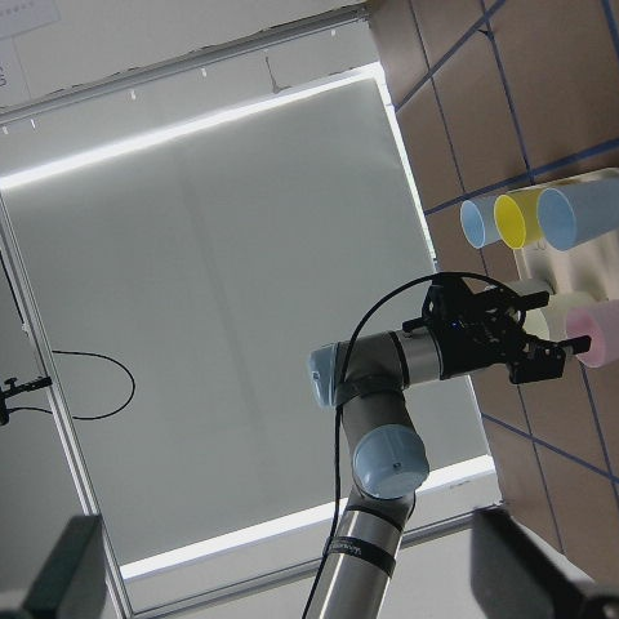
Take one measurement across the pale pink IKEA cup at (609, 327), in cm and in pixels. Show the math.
Actual size ≈ 6.8 cm
Opposite edges: (605, 301), (615, 359)
Size in the image = √((615 - 605)² + (359 - 301)²) = 59 px
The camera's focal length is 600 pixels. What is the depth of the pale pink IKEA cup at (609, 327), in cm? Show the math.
Depth = focal length · actual size / size in the image = 600 · 6.8 / 59 = 69.2 cm
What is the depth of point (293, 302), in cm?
219.4
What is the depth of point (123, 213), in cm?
221.7
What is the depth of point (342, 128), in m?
2.183
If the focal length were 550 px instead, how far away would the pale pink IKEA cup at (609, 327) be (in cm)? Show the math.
Depth = focal length · actual size / size in the image = 550 · 6.8 / 59 = 63.4 cm
